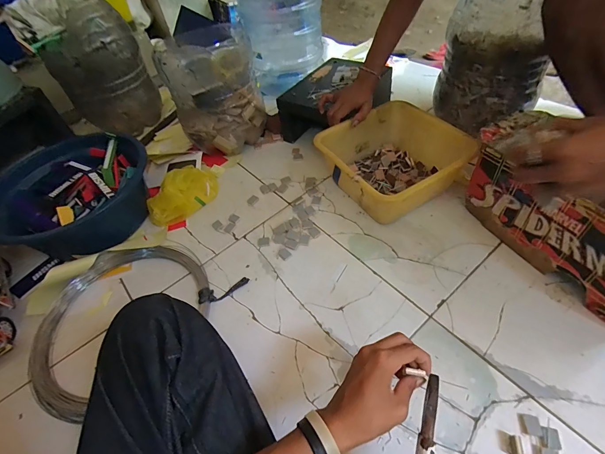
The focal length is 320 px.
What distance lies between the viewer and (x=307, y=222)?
725mm

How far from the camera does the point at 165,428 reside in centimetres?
34.3

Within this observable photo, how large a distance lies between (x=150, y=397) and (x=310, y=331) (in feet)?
0.954

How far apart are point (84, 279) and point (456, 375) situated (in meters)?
0.720

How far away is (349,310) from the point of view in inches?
23.42

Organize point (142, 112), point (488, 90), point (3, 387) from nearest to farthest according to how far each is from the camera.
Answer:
point (3, 387) < point (488, 90) < point (142, 112)

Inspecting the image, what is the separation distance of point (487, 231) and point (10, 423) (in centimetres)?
93.7

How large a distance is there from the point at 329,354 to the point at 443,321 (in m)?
0.205

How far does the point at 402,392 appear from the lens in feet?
1.235

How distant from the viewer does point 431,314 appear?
1.873 feet

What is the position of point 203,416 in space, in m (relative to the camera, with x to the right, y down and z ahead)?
(-0.110, 0.210, 0.360)

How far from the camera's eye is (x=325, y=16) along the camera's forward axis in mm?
2017

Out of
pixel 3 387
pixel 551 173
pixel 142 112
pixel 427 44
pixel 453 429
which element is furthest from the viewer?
pixel 427 44

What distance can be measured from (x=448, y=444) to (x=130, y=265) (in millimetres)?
668

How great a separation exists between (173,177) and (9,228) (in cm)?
37.1

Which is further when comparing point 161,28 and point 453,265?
point 161,28

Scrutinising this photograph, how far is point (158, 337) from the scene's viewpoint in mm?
367

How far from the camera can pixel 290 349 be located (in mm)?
562

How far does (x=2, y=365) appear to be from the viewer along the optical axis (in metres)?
0.575

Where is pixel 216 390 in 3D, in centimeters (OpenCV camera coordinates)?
(-10.0, 19.1, 37.8)

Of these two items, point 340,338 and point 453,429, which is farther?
point 340,338

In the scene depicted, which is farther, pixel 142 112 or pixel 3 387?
pixel 142 112

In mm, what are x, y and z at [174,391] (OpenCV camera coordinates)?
(-140, 179, 354)
